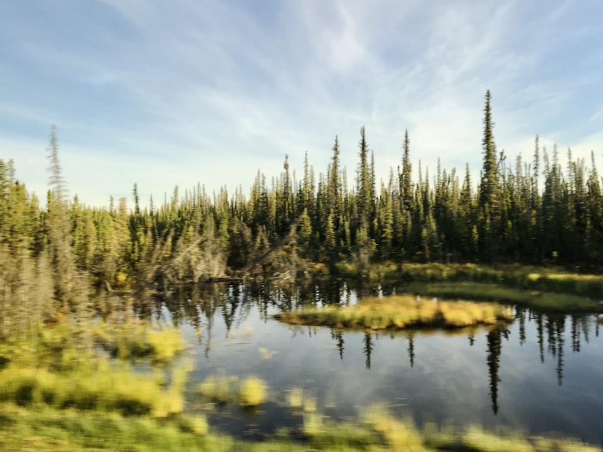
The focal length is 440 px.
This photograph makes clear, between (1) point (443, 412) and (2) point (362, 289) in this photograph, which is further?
(2) point (362, 289)

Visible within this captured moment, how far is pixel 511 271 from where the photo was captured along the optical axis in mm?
54642

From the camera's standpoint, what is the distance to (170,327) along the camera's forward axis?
30041mm

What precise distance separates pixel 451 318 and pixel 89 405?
961 inches

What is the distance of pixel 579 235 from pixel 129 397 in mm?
64042

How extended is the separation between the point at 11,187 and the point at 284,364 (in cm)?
5576

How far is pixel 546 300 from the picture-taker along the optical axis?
1549 inches

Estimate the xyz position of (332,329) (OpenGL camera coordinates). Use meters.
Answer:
(2.24, -7.39, -31.74)

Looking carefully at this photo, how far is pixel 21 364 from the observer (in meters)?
18.3

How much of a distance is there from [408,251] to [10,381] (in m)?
65.2

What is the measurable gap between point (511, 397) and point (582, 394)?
3.10 m

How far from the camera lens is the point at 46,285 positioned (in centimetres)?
2295

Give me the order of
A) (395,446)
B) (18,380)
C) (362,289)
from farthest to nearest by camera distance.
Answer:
(362,289), (18,380), (395,446)

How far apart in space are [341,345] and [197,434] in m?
15.2

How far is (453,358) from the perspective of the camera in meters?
23.8

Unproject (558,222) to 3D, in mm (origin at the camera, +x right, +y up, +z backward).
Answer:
(36981, 473, -62685)

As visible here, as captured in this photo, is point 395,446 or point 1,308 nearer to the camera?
point 395,446

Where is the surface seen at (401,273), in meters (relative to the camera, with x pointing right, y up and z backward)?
(14.55, -6.88, -64.09)

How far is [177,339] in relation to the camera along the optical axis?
2568 cm

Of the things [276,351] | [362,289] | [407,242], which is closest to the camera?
[276,351]

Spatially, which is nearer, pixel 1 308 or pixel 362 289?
pixel 1 308

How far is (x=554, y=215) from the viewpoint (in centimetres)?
6434

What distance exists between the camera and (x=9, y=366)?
17980 mm
